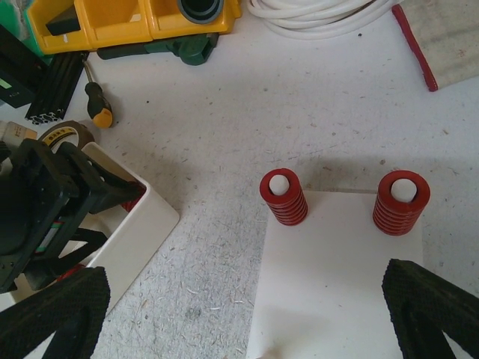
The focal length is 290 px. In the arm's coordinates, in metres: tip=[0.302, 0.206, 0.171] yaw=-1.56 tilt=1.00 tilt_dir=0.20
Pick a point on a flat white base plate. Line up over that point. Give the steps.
Flat white base plate: pixel (337, 292)
Spot straight below the gripper: (299, 313)
Error right in the picture: about 0.030 m
Error up in the picture: about 0.015 m
Picture right, in the arm's axes = (cos(yaw), sin(yaw)) = (cos(-1.56), sin(-1.56)) = (0.011, -1.000)
Picture up, in the arm's axes = (-sin(yaw), cos(yaw)) = (1.000, 0.011)
Move = error right * picture right + error up * picture up = 0.030 * (0.011, -1.000) + 0.015 * (1.000, 0.011) = (0.015, -0.030) m
Goal = tip + move = (0.302, 0.206) + (0.015, -0.030) = (0.317, 0.176) m
Distance to move = sqrt(0.015^2 + (-0.030)^2) = 0.034 m
Already lined up (within 0.02 m)? 0.034 >= 0.02, so no
